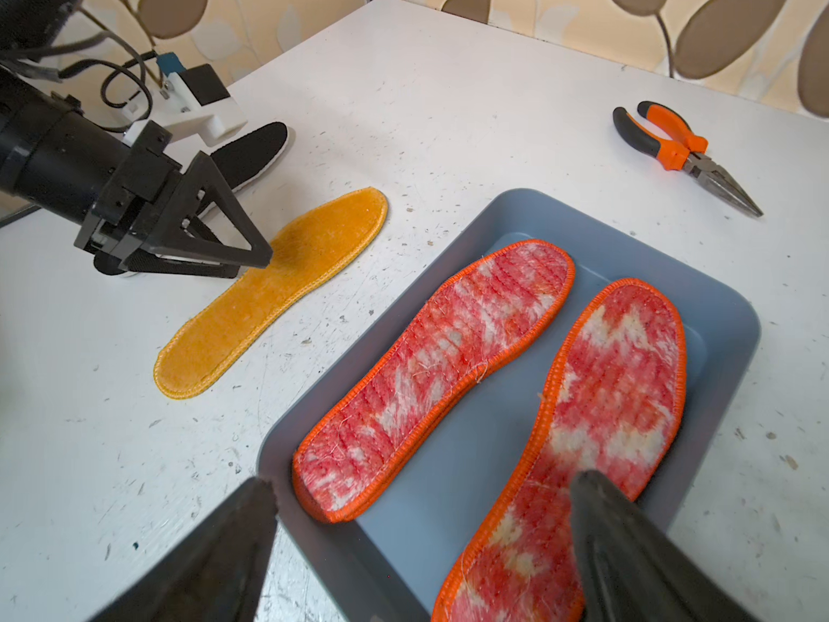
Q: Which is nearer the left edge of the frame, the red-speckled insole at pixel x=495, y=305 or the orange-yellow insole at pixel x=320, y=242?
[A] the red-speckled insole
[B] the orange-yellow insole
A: [B] the orange-yellow insole
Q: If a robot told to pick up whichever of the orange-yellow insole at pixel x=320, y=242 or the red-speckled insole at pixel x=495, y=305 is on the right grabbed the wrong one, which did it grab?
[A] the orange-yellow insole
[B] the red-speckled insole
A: [A] the orange-yellow insole
